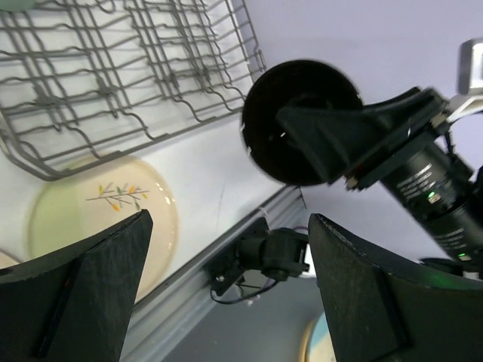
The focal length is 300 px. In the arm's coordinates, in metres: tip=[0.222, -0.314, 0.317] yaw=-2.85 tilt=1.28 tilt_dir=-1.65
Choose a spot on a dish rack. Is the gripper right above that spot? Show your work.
Dish rack: at (106, 78)
Where the gripper would land: (35, 232)
Error right in the picture ~ 0.054 m
Error up in the picture ~ 0.220 m
Picture right, in the arm's axes = (cos(yaw), sin(yaw)) = (cos(-2.85), sin(-2.85)) = (-0.958, -0.287)
Picture up, in the arm's axes = (-sin(yaw), cos(yaw)) = (0.287, -0.958)
Move = error right * picture right + error up * picture up = 0.054 * (-0.958, -0.287) + 0.220 * (0.287, -0.958) = (0.011, -0.226) m
Target = tip + move = (0.222, -0.314) + (0.011, -0.226) = (0.233, -0.540) m
Length of the move = sqrt(0.011**2 + (-0.226)**2) = 0.226 m
Lined up (within 0.02 m)? 0.226 >= 0.02, so no
